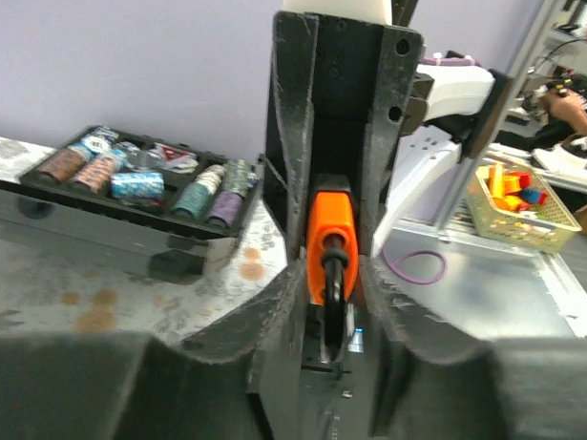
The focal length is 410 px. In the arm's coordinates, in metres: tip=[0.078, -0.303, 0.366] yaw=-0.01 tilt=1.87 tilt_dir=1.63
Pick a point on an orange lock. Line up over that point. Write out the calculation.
Orange lock: at (332, 230)
Spot straight below the gripper: (332, 266)
Offset right in the image: about -0.002 m
Offset up in the image: about 0.011 m
Image right, in the arm's axes = (cos(yaw), sin(yaw)) = (cos(-0.01), sin(-0.01)) = (1.000, -0.010)
Image up, in the arm's axes = (-sin(yaw), cos(yaw)) = (0.010, 1.000)
Move = offset right * image right + offset up * image up = -0.002 * (1.000, -0.010) + 0.011 * (0.010, 1.000) = (-0.002, 0.011) m
New position = tip + move = (0.078, -0.303) + (-0.002, 0.011) = (0.076, -0.292) m
Distance to move = sqrt((-0.002)^2 + 0.011^2) = 0.011 m
Already lined up (within 0.02 m)? 0.011 < 0.02, so yes
